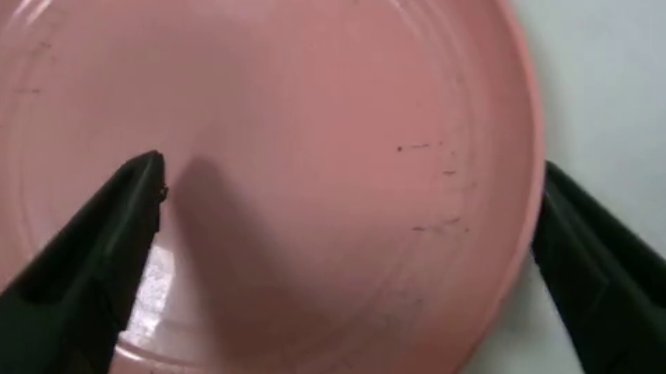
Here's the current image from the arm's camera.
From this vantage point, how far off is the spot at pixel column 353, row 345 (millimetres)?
133 millimetres
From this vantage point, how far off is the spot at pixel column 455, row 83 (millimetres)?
137 millimetres
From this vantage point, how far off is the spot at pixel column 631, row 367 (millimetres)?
80 millimetres
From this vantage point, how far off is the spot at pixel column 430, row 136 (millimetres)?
139 millimetres
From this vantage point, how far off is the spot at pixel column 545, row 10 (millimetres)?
160 millimetres
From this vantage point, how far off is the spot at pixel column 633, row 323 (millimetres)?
80 millimetres
